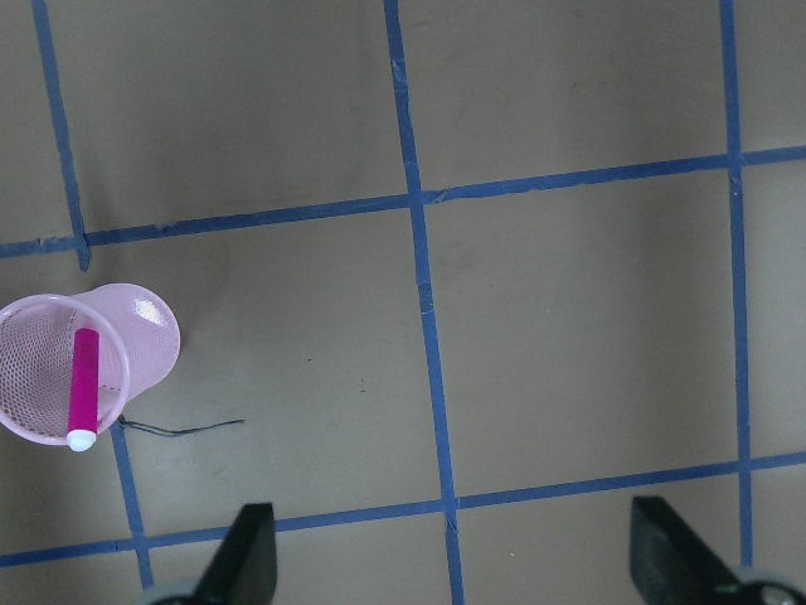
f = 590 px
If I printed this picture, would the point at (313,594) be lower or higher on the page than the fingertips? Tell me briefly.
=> In the picture, the point at (313,594) appears lower than the fingertips.
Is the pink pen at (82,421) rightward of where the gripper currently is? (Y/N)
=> N
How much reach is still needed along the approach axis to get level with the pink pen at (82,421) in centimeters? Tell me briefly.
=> Estimated 17.4 centimetres.
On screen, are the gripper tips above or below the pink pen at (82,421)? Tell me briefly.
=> The gripper tips appear below the pink pen at (82,421) in the image.
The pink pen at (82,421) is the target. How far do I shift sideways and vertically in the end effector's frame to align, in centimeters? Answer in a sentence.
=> Move 19.9 centimetres left and 3.0 centimetres down.
